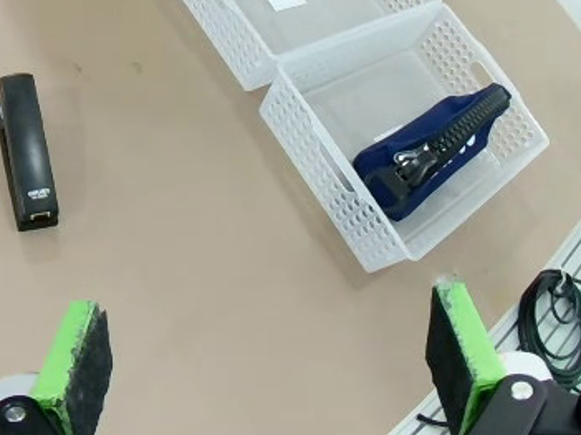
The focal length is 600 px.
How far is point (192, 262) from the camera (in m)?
0.481
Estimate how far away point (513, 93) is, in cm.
65.6
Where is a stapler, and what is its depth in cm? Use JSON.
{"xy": [25, 151], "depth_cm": 42.0}
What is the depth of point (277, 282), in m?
0.501
